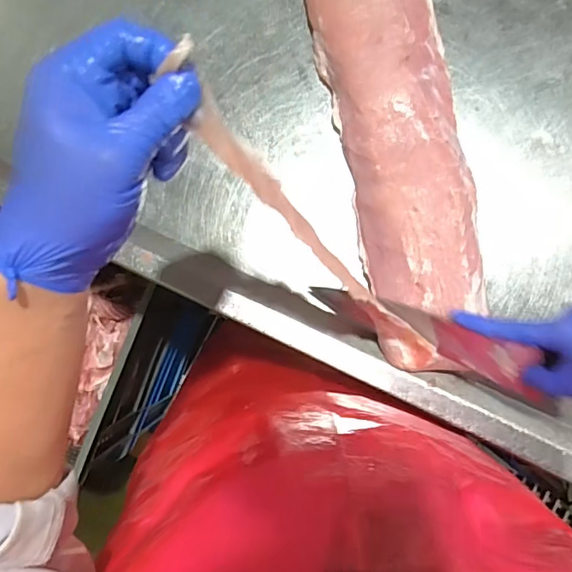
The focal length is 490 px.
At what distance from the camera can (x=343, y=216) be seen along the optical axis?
21.39 inches

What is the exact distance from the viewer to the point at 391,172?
50.4 cm

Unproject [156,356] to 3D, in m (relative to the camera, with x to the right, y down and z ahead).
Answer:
(-0.286, 0.156, 1.093)

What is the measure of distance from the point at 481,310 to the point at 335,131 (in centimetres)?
24.8

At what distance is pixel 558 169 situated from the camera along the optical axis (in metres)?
0.532

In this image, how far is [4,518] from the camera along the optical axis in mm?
258

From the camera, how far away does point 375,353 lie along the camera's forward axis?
1.697ft

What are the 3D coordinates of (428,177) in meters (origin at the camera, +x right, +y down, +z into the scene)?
(0.142, -0.109, 0.494)

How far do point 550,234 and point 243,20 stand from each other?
0.417 metres

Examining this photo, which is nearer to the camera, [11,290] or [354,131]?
[11,290]

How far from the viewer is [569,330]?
1.293ft

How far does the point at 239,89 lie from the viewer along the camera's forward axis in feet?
1.856

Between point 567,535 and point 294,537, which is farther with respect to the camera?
point 567,535

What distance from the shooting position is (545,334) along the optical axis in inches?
16.08

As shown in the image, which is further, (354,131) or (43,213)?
(354,131)

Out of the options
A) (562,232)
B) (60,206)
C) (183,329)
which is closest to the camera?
(60,206)

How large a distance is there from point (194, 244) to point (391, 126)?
24.5cm

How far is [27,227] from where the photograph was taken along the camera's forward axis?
0.234 meters

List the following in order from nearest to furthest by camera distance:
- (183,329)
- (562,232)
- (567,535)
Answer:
1. (567,535)
2. (562,232)
3. (183,329)

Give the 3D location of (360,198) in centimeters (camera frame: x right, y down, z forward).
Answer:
(8.0, -9.4, 52.9)

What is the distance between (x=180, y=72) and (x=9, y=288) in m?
0.133

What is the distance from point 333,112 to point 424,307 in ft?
0.786

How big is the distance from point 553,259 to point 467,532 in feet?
1.182
